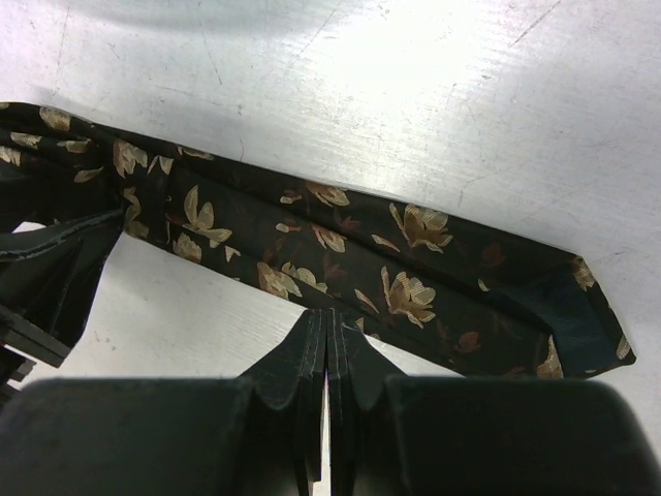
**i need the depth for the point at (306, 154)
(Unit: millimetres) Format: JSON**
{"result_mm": 203}

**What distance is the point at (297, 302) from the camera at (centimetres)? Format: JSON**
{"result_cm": 23.1}

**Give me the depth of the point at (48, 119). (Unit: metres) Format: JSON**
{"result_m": 0.244}

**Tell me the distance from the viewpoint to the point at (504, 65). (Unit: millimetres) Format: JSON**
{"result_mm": 160}

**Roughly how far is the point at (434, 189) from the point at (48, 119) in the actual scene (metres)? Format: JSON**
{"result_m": 0.232}

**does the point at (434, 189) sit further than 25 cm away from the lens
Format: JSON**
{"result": false}

